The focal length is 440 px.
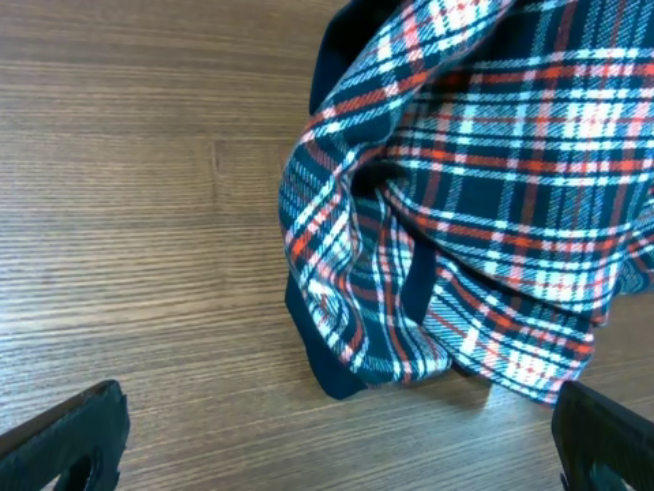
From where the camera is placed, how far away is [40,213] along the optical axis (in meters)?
0.206

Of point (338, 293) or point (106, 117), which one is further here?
point (106, 117)

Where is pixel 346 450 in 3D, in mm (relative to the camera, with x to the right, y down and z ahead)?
(10, 102, 218)

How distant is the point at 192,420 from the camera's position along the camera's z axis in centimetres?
20.0

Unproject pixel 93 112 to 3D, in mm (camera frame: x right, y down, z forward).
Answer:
(-119, -68, 228)

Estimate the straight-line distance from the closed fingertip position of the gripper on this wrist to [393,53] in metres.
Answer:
0.127

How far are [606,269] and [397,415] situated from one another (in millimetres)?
125

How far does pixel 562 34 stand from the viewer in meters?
0.166

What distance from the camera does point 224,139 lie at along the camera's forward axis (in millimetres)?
248

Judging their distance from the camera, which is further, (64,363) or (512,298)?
(512,298)

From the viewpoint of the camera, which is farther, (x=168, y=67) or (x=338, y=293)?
(x=168, y=67)

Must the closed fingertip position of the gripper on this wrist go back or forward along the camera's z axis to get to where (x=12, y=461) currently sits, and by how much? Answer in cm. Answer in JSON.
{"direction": "back", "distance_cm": 3.0}

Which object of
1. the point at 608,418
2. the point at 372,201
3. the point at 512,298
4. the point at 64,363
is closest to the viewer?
the point at 608,418

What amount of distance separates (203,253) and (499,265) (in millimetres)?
144

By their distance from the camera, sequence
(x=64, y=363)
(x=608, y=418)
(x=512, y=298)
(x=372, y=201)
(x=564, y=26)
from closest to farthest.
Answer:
(x=608, y=418) → (x=564, y=26) → (x=64, y=363) → (x=512, y=298) → (x=372, y=201)

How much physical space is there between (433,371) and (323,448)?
66 mm

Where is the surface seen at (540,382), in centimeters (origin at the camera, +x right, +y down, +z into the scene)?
(10.3, 6.6, 20.9)

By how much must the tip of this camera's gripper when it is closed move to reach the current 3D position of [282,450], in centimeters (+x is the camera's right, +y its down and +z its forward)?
(-2.4, 6.3, 11.3)

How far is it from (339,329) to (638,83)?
154 millimetres

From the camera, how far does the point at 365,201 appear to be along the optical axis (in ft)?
0.780

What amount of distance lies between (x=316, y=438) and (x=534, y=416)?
13.8 centimetres

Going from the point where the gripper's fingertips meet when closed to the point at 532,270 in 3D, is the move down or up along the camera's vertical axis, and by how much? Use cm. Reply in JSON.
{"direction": "up", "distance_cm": 2.3}

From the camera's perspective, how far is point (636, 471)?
68mm

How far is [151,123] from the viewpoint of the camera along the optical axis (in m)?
0.237

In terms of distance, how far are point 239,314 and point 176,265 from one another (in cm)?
3.9

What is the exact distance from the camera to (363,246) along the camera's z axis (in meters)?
0.227

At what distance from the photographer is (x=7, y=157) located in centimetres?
20.9
